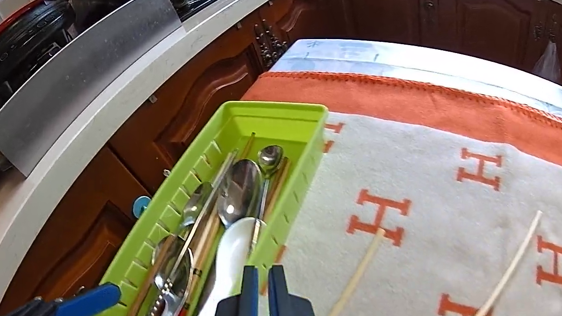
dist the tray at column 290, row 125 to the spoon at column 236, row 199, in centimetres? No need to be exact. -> 10 centimetres
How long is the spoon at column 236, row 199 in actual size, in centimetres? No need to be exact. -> 6 centimetres
